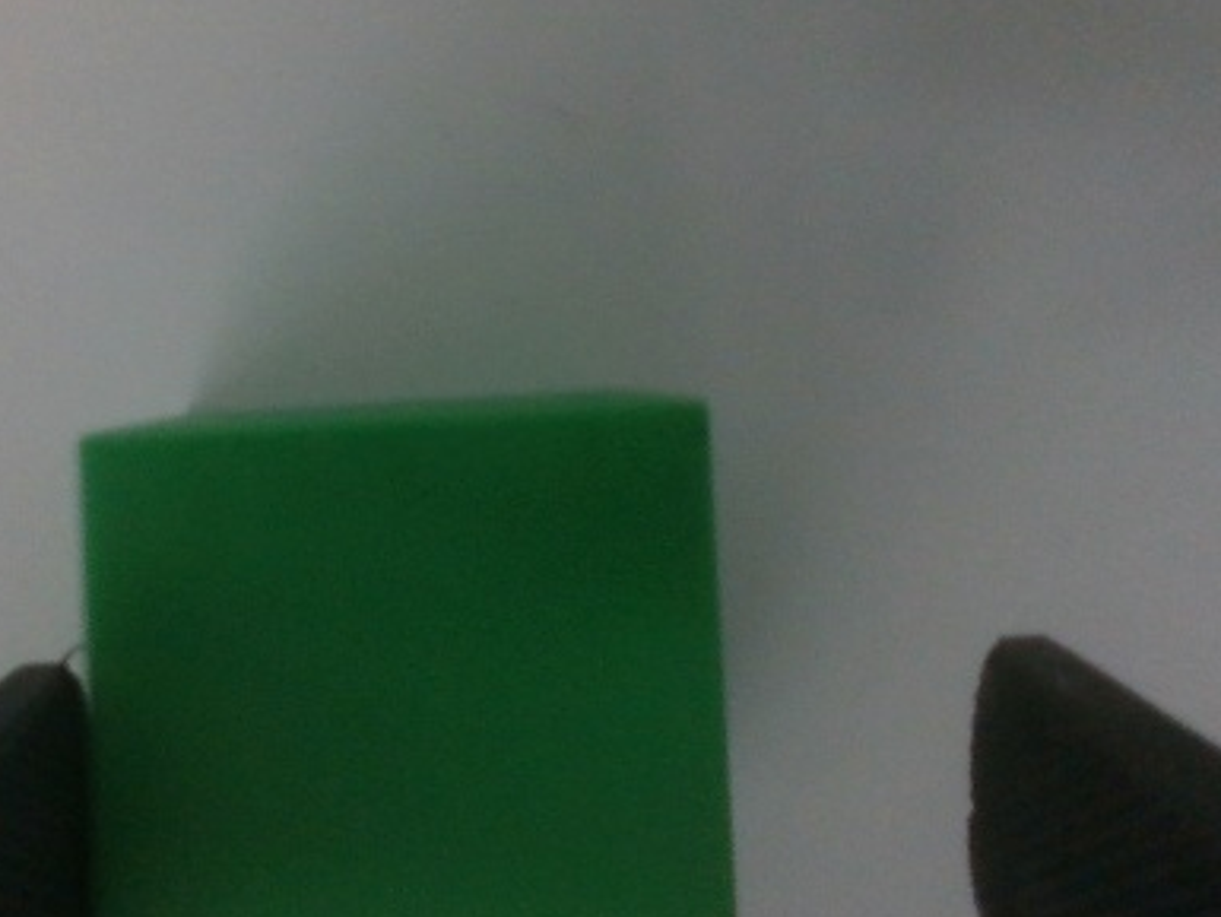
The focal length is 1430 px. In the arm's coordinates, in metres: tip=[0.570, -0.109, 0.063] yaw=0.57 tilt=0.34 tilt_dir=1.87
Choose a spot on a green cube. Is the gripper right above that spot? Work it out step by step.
Green cube: at (404, 601)
Spot straight below the gripper: (531, 765)
Error right in the picture ≈ -0.011 m
Error up in the picture ≈ 0.015 m
Picture right, in the arm's axes = (cos(yaw), sin(yaw)) = (cos(0.57), sin(0.57)) = (0.842, 0.540)
Picture up, in the arm's axes = (-sin(yaw), cos(yaw)) = (-0.540, 0.842)
Move = error right · picture right + error up · picture up = -0.011 · (0.842, 0.540) + 0.015 · (-0.540, 0.842) = (-0.017, 0.007) m
Goal = tip + move = (0.570, -0.109) + (-0.017, 0.007) = (0.553, -0.102) m
Length of the move = √((-0.017)² + 0.007²) = 0.018 m
Lined up (within 0.02 m)? 0.018 < 0.02, so yes
